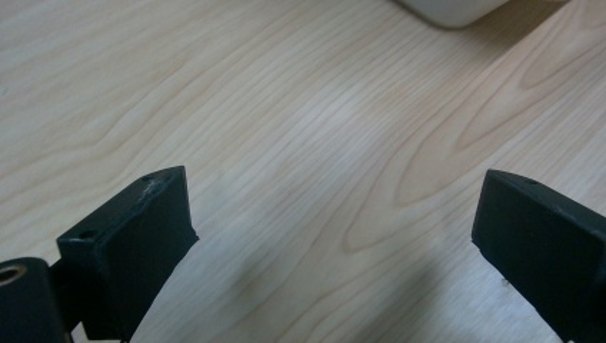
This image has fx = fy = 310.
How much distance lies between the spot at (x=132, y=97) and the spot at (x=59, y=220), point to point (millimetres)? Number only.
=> 69
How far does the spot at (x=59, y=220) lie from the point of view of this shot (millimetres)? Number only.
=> 132
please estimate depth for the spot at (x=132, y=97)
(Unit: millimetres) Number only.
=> 162
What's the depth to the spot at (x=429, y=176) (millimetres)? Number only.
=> 129
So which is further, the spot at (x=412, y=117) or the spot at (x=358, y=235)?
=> spot at (x=412, y=117)
